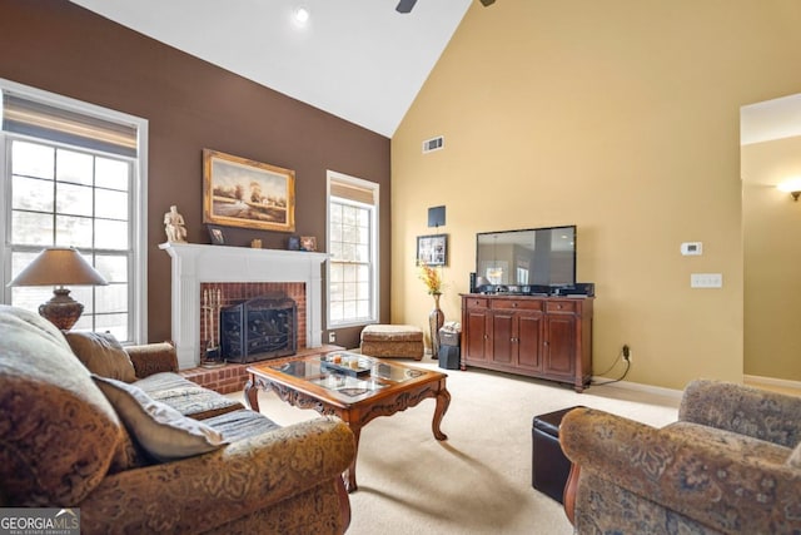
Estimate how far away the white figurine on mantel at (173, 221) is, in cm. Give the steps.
Endpoints: (171, 205), (177, 242)
Real size: about 37.2 cm
Size in the image = sqrt((177 - 171)^2 + (242 - 205)^2) = 37 px
Focal length: about 360 px
Distance = focal length * real size / size in the image = 360 * 37.2 / 37 = 361.9 cm
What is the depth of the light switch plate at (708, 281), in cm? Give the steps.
Endpoints: (689, 281), (722, 281)
Real size: about 31.4 cm
Size in the image = 722 - 689 = 33 px
Distance = focal length * real size / size in the image = 360 * 31.4 / 33 = 342.5 cm
